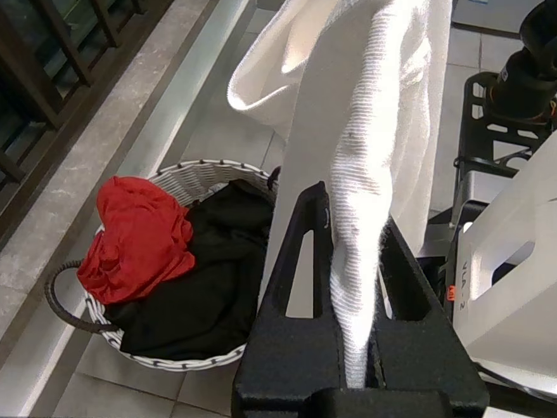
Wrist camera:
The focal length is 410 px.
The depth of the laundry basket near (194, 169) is 72.8 cm.
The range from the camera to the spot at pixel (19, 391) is 75.5 cm.
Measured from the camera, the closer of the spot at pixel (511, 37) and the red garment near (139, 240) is the red garment near (139, 240).
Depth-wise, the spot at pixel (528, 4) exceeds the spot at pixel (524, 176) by 82.9 cm.
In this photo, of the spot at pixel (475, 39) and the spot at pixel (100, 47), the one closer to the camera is the spot at pixel (100, 47).
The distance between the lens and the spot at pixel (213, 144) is 114.7 cm.
